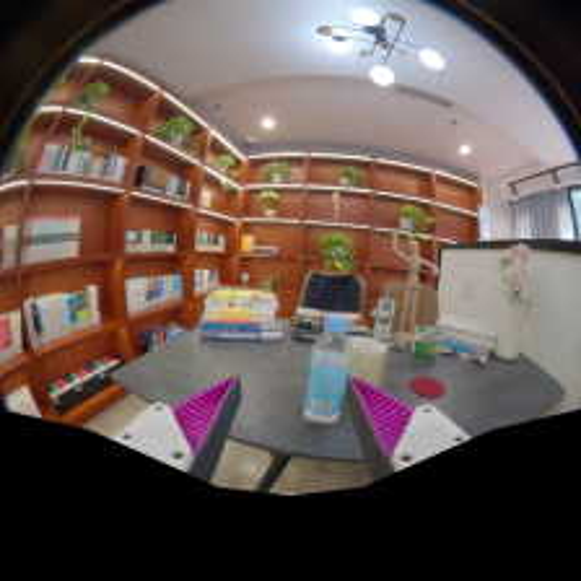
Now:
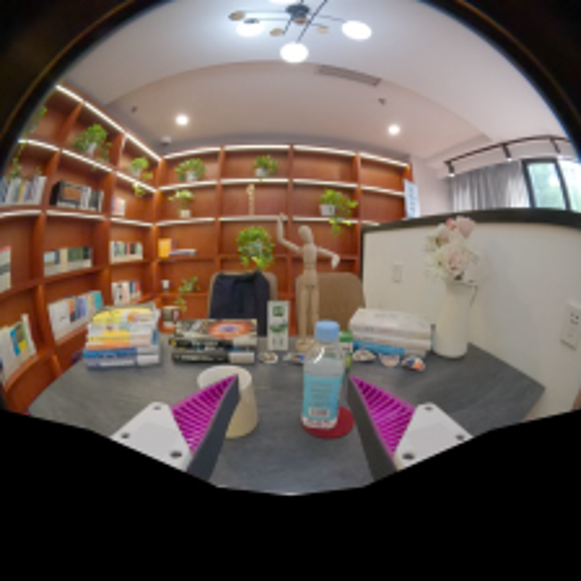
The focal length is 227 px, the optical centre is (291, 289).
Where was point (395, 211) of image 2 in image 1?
[467, 229]
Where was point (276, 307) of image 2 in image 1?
[385, 303]
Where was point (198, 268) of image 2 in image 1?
[280, 266]
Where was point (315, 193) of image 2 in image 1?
[395, 206]
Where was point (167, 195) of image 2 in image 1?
[252, 194]
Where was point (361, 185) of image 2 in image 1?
[437, 202]
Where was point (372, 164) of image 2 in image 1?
[446, 182]
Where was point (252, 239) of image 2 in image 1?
[336, 245]
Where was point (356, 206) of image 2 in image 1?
[433, 222]
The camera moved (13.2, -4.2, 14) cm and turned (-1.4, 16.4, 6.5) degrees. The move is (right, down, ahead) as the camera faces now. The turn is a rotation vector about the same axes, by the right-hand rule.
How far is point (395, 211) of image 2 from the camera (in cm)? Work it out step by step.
In image 1: (467, 229)
Lens distortion: too large to triangulate
Depth ≈ 270.0 cm
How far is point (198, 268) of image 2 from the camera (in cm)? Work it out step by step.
In image 1: (280, 266)
Lens distortion: too large to triangulate
Depth ≈ 259.8 cm
